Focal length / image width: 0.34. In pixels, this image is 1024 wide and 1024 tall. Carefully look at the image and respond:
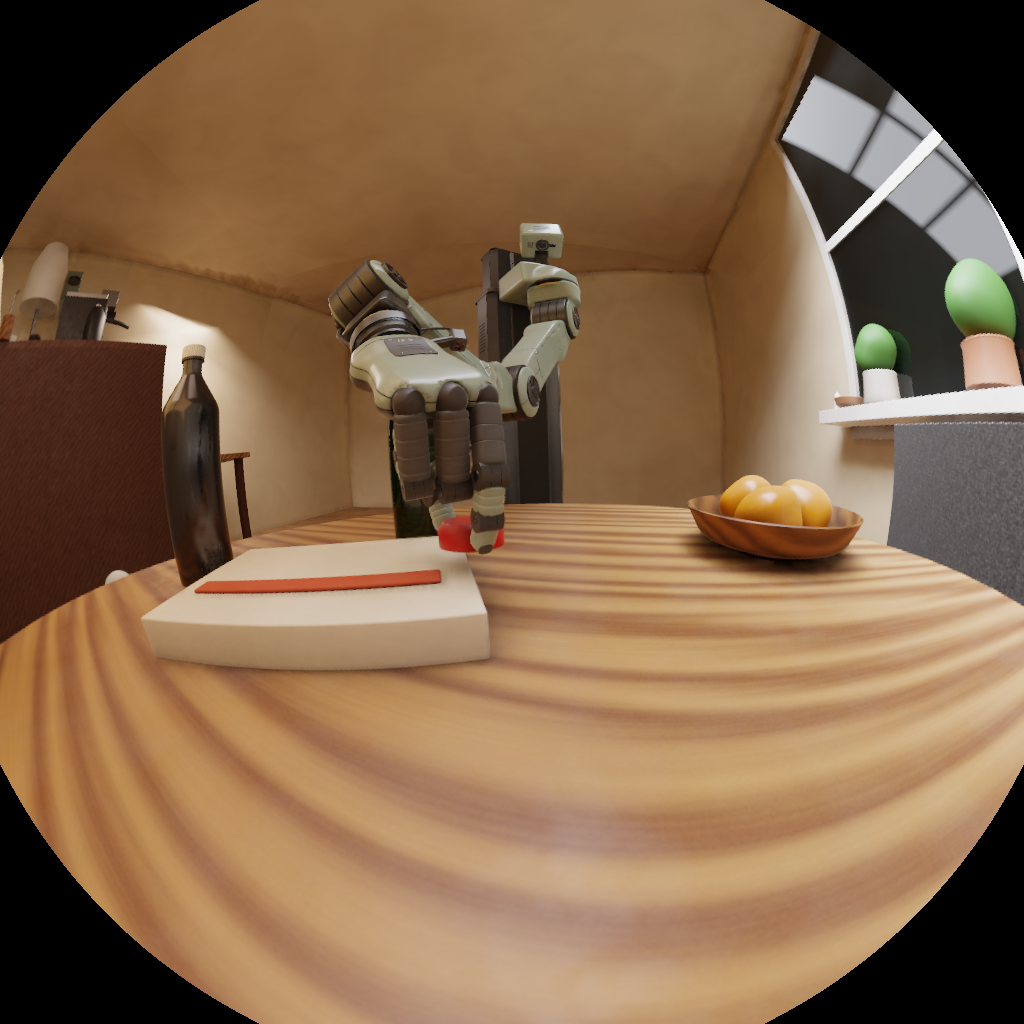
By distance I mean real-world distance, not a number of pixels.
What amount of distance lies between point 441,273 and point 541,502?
3.403 meters

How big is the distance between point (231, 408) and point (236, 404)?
77 mm

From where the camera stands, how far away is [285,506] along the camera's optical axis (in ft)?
11.016

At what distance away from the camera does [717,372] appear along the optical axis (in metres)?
2.982

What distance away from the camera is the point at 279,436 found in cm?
321.4

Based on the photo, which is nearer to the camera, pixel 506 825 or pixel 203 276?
pixel 506 825

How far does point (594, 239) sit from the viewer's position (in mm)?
2469

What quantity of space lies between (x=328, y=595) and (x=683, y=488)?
3667mm

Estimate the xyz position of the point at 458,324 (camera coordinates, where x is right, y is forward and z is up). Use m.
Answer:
(-0.640, 3.667, 2.244)

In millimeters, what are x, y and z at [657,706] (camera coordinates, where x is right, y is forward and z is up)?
(74, 146, -99)

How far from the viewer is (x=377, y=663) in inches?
7.32

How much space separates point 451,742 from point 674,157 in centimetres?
292.2

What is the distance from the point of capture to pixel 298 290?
2792 millimetres

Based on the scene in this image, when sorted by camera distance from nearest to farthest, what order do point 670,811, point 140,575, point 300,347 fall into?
point 670,811 → point 140,575 → point 300,347

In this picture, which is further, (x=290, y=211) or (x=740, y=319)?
(x=740, y=319)

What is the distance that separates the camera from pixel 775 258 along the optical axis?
1335 mm

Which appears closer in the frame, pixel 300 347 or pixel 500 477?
pixel 500 477

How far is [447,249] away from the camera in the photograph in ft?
8.584

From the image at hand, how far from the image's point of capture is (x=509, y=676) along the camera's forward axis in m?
0.184

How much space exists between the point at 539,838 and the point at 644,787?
0.046 meters

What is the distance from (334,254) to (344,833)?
377.7cm

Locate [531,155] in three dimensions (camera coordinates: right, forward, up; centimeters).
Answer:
(12.9, 139.6, 236.1)

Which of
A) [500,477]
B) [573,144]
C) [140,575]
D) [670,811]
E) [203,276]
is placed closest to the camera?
[670,811]
